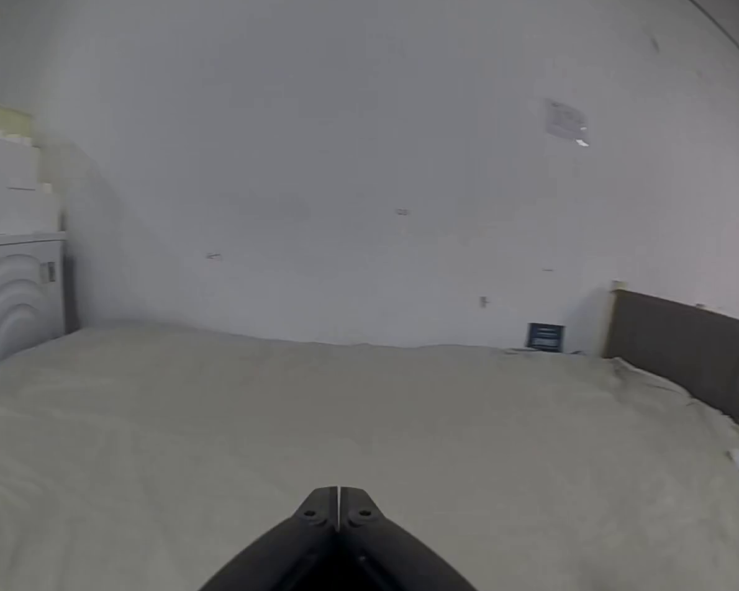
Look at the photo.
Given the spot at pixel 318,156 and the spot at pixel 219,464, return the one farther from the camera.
The spot at pixel 318,156.
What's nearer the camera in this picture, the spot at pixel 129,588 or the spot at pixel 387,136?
The spot at pixel 129,588.
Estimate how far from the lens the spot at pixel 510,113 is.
About 120 cm.
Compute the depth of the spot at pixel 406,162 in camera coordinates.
About 118 cm.
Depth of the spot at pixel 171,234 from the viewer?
About 112 cm.
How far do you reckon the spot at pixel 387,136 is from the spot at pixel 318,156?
About 25 cm.
